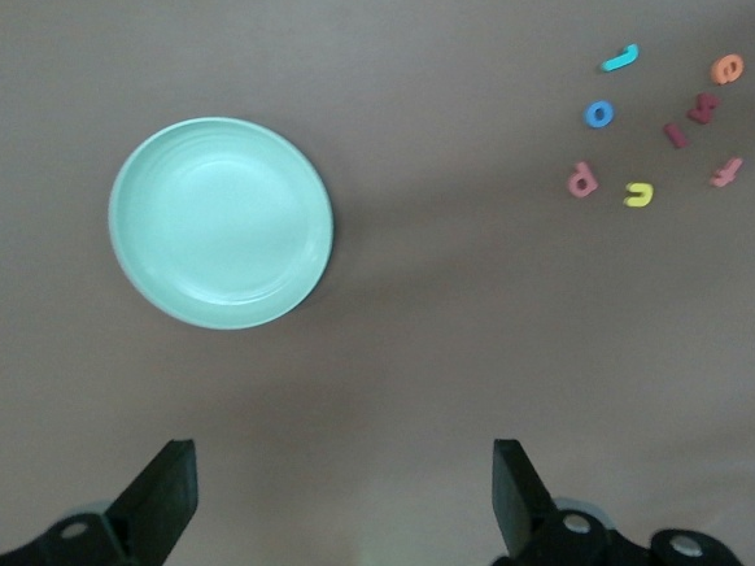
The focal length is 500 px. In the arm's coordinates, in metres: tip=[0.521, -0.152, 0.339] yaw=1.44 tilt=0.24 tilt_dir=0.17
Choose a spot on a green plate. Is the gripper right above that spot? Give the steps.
Green plate: pixel (222, 218)
Spot straight below the gripper: (341, 215)
Offset right in the image ≈ -0.113 m
Offset up in the image ≈ 0.002 m
Image right, in the arm's axes = (cos(yaw), sin(yaw)) = (cos(1.44), sin(1.44)) = (0.130, 0.991)
Image up, in the arm's axes = (-sin(yaw), cos(yaw)) = (-0.991, 0.130)
Move = offset right · image right + offset up · image up = -0.113 · (0.130, 0.991) + 0.002 · (-0.991, 0.130) = (-0.017, -0.112) m
Target = tip + move = (0.521, -0.152) + (-0.017, -0.112) = (0.504, -0.264) m
Distance to move = √((-0.017)² + (-0.112)²) = 0.113 m
Lined up (within 0.02 m)? 0.113 ≥ 0.02, so no
